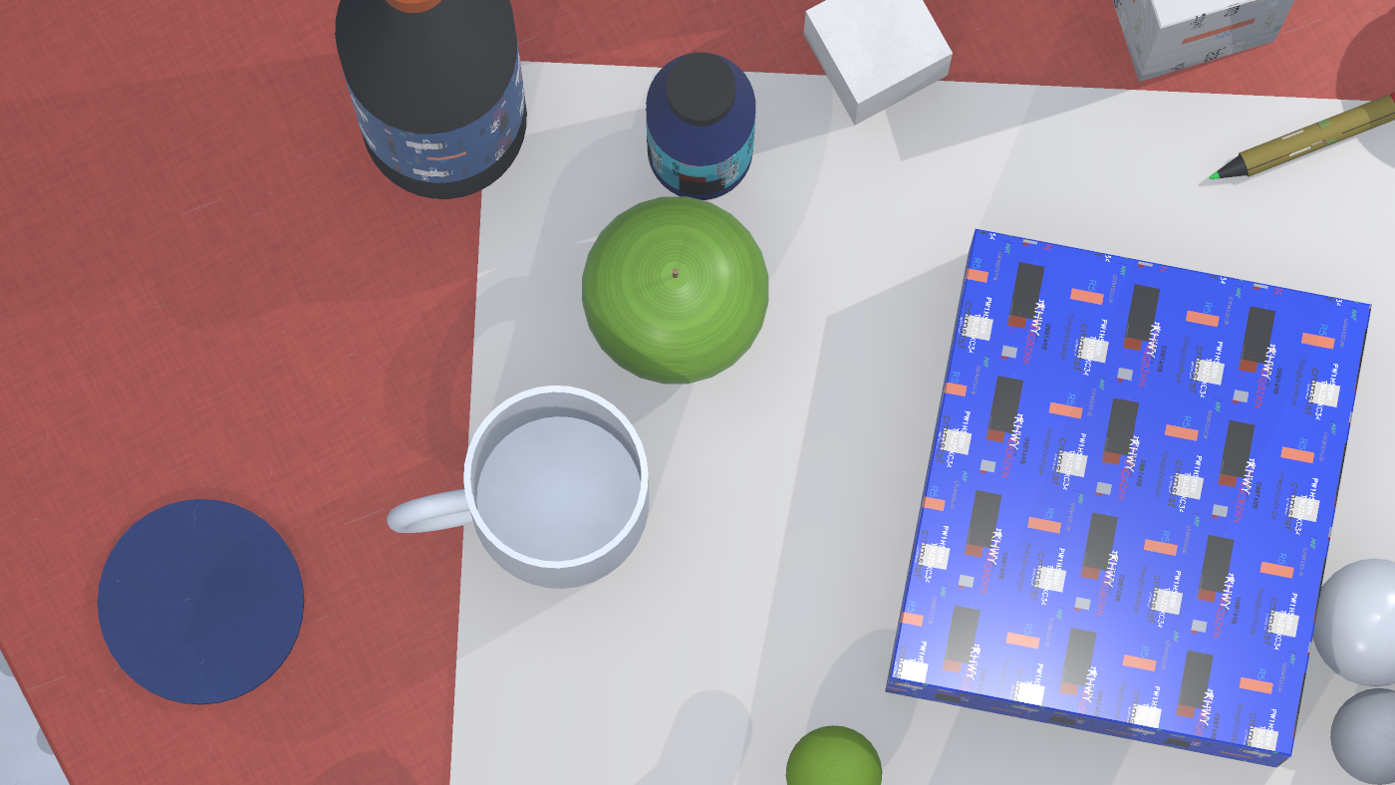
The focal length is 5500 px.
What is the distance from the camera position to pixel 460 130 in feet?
7.731

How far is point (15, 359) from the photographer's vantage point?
8.175ft

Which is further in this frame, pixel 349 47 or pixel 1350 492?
pixel 1350 492

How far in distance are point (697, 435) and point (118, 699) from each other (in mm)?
286

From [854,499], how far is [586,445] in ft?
0.405

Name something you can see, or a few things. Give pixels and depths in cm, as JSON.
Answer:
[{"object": "ball", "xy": [1366, 736], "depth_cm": 242.4}, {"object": "block", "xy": [876, 51], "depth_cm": 246.2}]

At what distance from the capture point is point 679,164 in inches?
95.55

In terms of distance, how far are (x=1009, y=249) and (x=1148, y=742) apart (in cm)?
23.1

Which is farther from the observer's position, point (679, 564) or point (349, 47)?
point (679, 564)

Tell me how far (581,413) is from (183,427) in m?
0.182

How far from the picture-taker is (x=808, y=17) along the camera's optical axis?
97.13 inches

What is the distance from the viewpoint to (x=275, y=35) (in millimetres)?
2515

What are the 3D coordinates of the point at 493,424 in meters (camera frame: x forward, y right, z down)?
(2.421, -0.090, 0.014)

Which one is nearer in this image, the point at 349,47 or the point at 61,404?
the point at 349,47

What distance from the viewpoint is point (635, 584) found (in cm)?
247.4

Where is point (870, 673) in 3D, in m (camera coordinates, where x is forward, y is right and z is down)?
(2.469, 0.078, 0.126)

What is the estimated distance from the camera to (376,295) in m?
2.497

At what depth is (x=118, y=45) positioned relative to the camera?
98.97 inches
